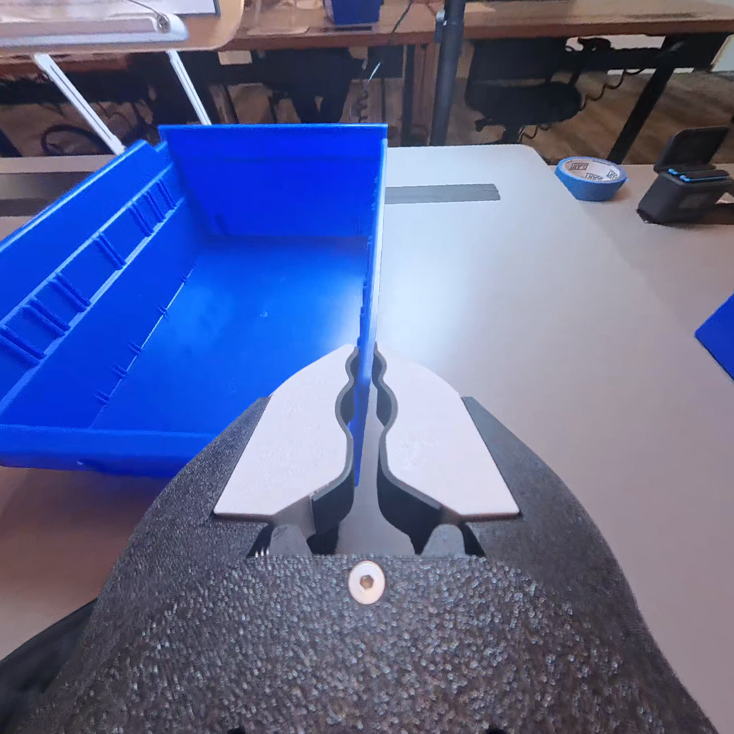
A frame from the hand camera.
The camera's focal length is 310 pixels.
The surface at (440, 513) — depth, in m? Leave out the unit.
0.064
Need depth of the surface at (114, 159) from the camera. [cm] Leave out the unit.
23.9
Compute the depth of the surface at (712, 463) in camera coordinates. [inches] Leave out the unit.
7.6
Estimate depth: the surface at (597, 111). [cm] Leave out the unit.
276.9
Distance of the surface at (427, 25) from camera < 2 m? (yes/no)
yes
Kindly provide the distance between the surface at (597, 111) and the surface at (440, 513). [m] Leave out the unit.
4.119
